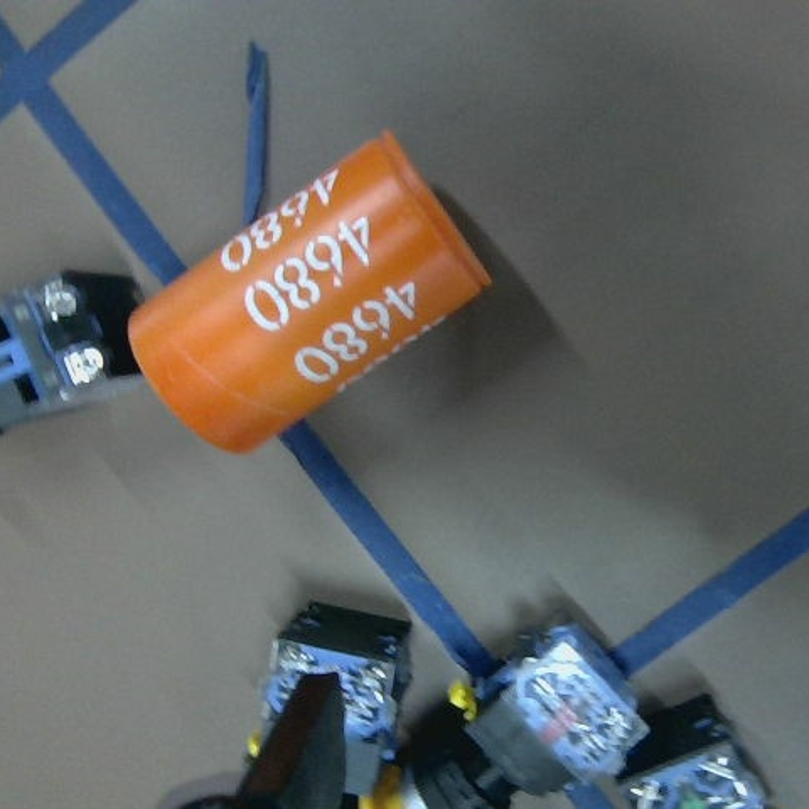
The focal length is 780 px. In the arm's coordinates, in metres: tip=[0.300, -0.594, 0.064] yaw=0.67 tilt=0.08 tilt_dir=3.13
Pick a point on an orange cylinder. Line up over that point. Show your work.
Orange cylinder: at (316, 294)
Spot straight below the gripper: (573, 586)
Offset right in the picture ≈ -0.058 m
Offset up in the picture ≈ 0.084 m
Picture right, in the arm's axes = (cos(yaw), sin(yaw)) = (cos(0.67), sin(0.67)) = (0.784, 0.621)
Picture up, in the arm's axes = (-sin(yaw), cos(yaw)) = (-0.621, 0.784)
Move = offset right * picture right + offset up * picture up = -0.058 * (0.784, 0.621) + 0.084 * (-0.621, 0.784) = (-0.098, 0.030) m
New position = tip + move = (0.300, -0.594) + (-0.098, 0.030) = (0.202, -0.564) m
Distance to move = sqrt((-0.098)^2 + 0.030^2) = 0.102 m
Lined up already (within 0.02 m)? 0.102 >= 0.02, so no
